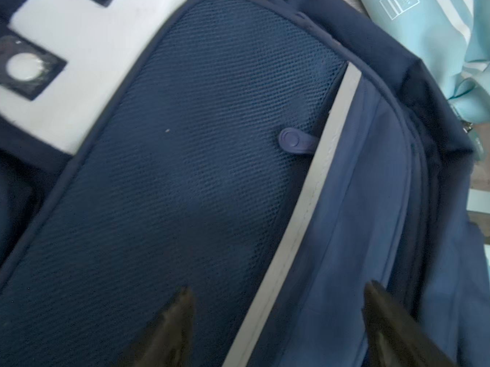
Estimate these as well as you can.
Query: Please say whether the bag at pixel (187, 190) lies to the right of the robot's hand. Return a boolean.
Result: False
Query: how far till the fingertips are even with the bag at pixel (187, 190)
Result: 39 mm.
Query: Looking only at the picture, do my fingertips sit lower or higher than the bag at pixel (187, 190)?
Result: Lower.
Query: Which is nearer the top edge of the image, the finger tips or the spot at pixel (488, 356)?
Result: The finger tips.
